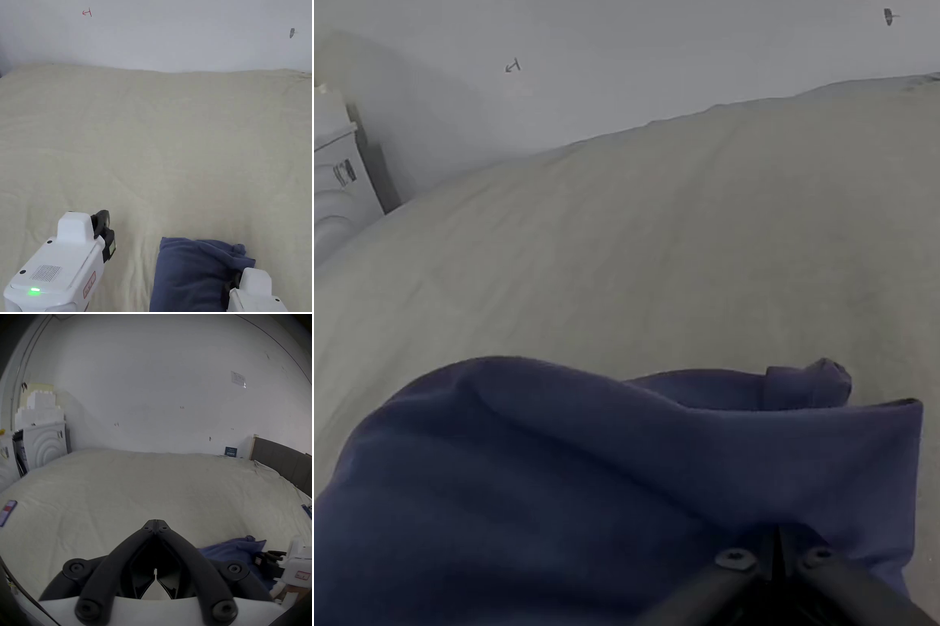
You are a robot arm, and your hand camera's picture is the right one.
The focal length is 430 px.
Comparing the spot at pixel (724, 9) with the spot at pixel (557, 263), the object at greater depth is the spot at pixel (724, 9).
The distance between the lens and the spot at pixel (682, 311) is 23.6cm.
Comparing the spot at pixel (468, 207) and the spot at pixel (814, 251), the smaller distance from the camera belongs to the spot at pixel (814, 251).
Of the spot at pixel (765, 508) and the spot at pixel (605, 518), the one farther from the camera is the spot at pixel (605, 518).
